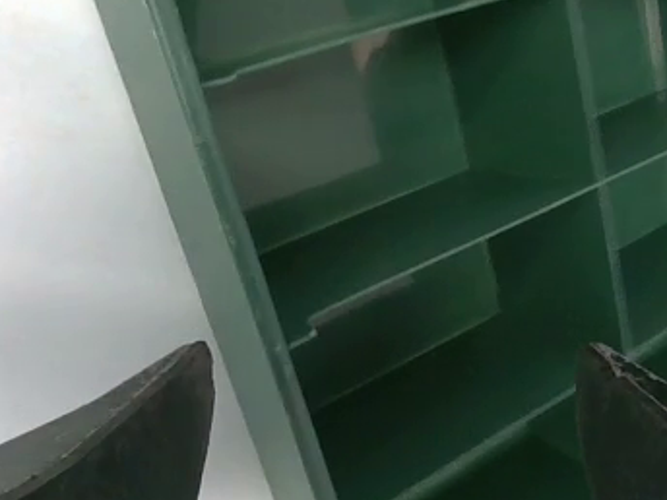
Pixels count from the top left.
<question>For the log: distance between the surface at <435, 194> and the surface at <272, 477>? [centimeters] Return JSON.</question>
<answer>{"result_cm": 10.7}</answer>
<question>For the log: distance between the surface at <381, 266> and the surface at <536, 283>? [centimeters] Return JSON.</question>
<answer>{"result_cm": 7.7}</answer>
<question>For the log: distance between the surface at <650, 130> and the surface at <173, 289>? [centimeters] Return JSON.</question>
<answer>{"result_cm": 17.3}</answer>
<question>I'd like to know which is nearer the camera: the surface at <435, 194> or the surface at <109, 448>. Return JSON.</question>
<answer>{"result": "surface at <109, 448>"}</answer>
